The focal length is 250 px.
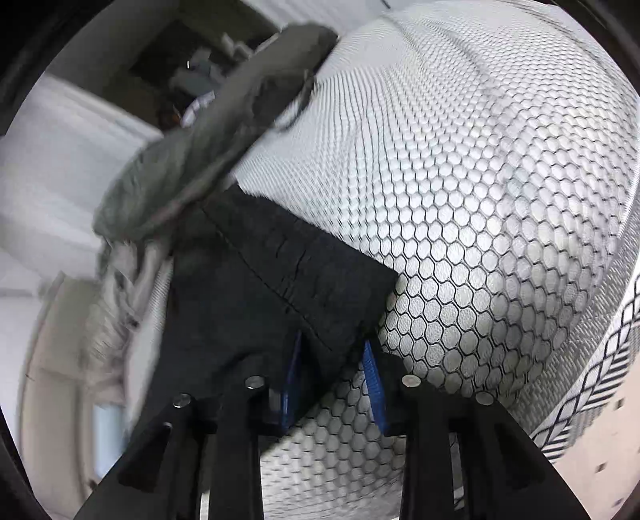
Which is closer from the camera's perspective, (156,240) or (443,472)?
(443,472)

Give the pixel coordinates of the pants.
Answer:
[280, 288]

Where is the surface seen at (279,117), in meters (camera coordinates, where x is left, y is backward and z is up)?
(0.096, -0.434, 0.320)

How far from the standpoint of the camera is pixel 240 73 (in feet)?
1.323

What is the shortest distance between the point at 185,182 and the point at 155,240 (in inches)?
12.77

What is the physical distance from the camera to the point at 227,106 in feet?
1.353

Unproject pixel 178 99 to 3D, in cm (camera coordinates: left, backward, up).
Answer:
(212.2, -242.5, 249.8)

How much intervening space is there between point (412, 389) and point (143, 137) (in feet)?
6.616

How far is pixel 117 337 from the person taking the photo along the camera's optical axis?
74.3 centimetres

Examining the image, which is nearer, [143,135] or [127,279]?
[127,279]

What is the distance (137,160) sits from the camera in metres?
0.662

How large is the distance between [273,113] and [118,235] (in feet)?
2.100

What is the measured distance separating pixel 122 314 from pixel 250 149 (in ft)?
2.590

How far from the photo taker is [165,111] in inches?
92.46

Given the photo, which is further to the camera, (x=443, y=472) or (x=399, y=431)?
(x=399, y=431)

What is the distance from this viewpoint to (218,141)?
1.452ft

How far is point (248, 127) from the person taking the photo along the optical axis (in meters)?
0.439

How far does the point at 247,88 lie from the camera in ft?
1.323
